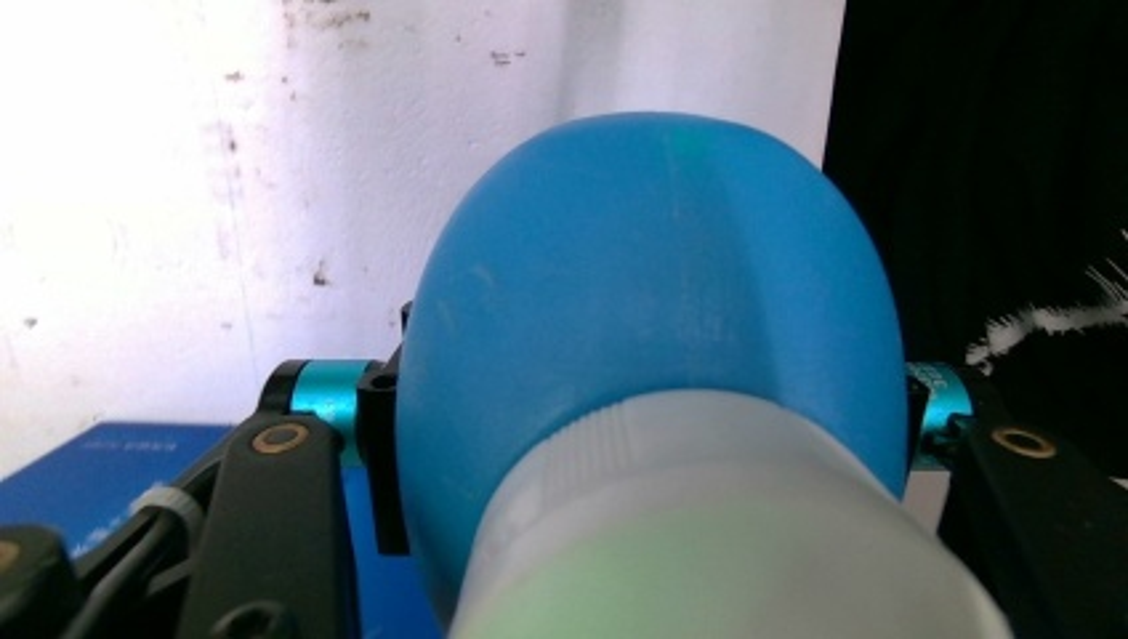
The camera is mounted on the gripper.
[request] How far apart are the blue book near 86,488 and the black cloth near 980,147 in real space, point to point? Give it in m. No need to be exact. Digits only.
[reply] 0.51
